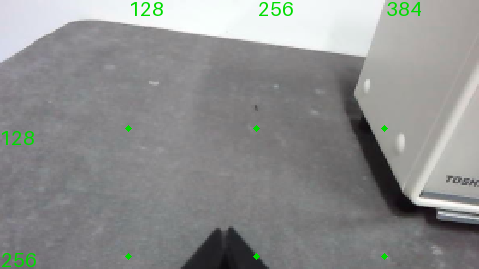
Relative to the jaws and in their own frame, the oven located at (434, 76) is 15.9 centimeters to the right, 2.4 centimeters up and 18.0 centimeters forward.
